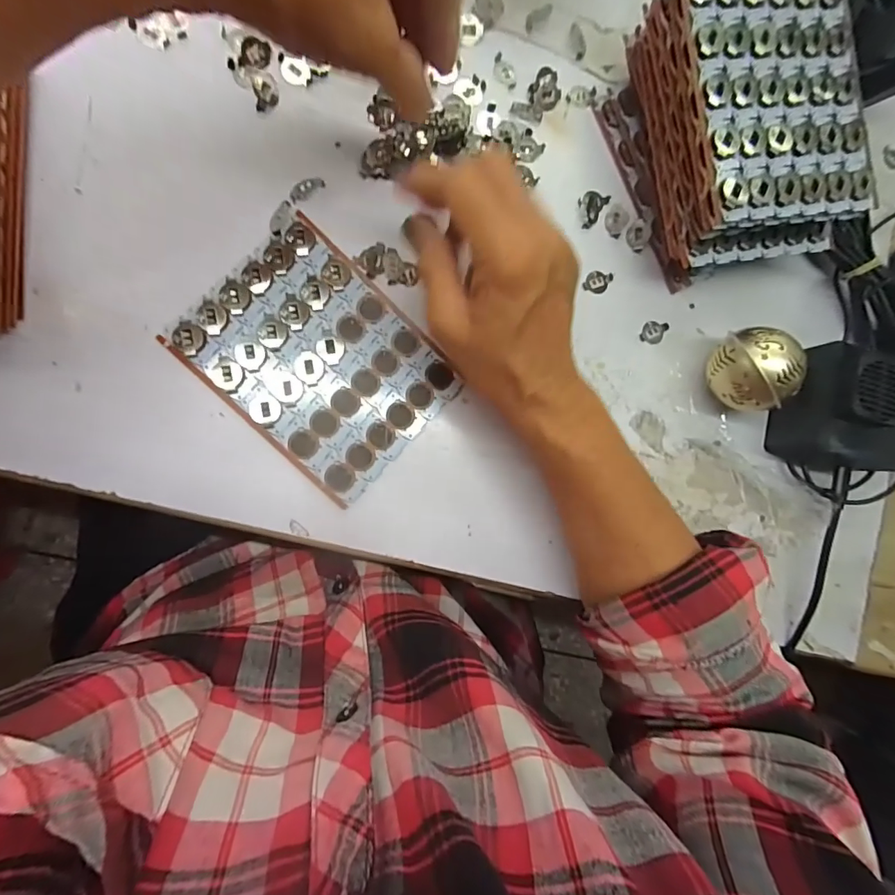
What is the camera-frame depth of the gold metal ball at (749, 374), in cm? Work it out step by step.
Edge pixels: (704, 367), (807, 367)
True size across the view ≈ 6.9 cm
Size in the image = 807 − 704 = 103 px
Focal length ≈ 450 px
Distance = focal length × true size / size in the image = 450 × 6.9 / 103 = 30.1 cm
